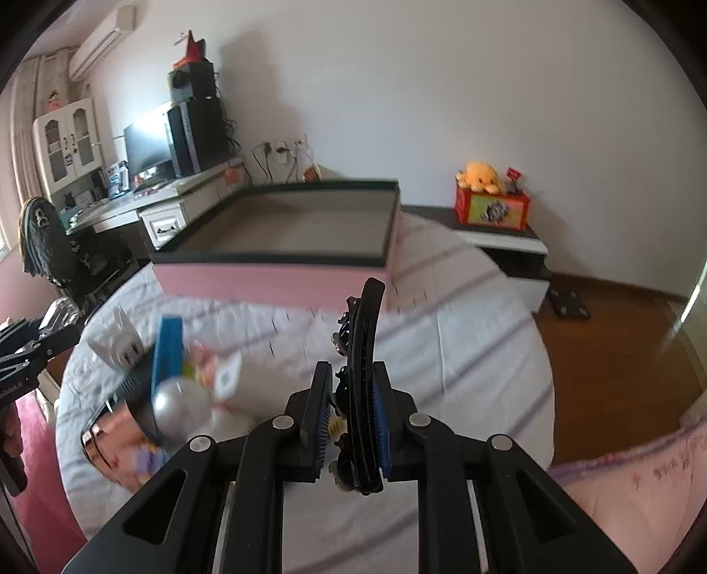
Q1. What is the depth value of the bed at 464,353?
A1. 19.3 cm

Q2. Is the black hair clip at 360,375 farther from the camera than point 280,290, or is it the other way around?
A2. Point 280,290

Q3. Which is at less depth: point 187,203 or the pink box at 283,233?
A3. The pink box at 283,233

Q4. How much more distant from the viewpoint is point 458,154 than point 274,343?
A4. 84.6 cm

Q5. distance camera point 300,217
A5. 41.7 cm

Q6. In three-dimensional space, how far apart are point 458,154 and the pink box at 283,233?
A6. 109.8 cm

